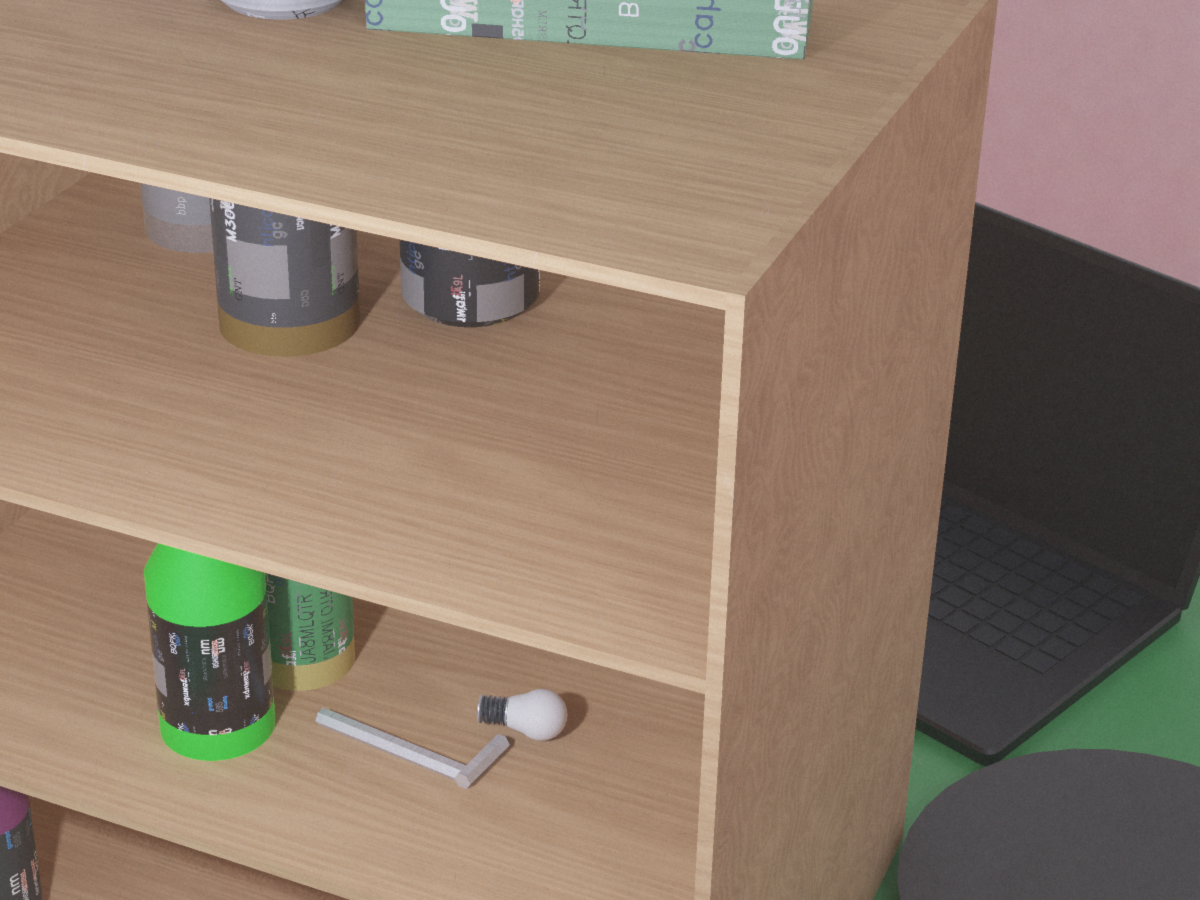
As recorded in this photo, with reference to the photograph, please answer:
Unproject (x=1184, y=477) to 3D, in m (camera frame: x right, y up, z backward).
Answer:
(0.362, -0.017, -1.441)

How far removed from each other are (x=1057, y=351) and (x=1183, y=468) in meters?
0.113

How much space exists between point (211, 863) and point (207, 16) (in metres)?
0.484

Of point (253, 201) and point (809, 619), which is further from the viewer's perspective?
point (809, 619)

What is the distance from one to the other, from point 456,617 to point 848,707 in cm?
25.0

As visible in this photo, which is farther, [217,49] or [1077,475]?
[1077,475]

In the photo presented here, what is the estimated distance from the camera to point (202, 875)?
1.232m

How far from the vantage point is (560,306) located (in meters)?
1.101

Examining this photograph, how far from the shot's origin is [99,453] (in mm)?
982

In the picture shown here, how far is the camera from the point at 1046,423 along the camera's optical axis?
150.1cm

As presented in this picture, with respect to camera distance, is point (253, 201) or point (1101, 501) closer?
point (253, 201)

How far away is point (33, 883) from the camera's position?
3.855 ft

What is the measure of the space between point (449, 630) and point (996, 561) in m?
0.468

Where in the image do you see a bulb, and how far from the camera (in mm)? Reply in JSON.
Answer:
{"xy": [526, 713], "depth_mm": 1066}

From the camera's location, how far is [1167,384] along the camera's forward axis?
1.445 meters

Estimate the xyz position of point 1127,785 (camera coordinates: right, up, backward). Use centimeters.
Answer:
(29.4, -18.7, -129.9)

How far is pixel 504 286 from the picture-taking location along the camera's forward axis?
3.506ft

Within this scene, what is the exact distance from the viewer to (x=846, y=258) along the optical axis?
0.880 m

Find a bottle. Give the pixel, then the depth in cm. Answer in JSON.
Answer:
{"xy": [209, 654], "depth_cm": 103.0}
